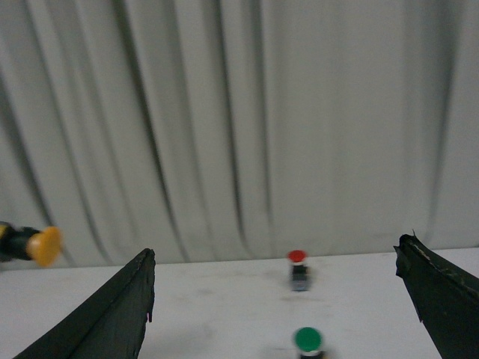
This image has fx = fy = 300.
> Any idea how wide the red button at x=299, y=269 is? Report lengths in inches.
Around 1.5 in.
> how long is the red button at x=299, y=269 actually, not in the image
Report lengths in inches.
Around 3.3 in.
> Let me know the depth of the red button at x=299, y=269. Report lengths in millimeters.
Around 580 mm.
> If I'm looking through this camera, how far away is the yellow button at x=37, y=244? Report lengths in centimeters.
Around 27.6 cm.
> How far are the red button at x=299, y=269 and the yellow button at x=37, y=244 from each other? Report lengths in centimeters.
Around 44.4 cm.
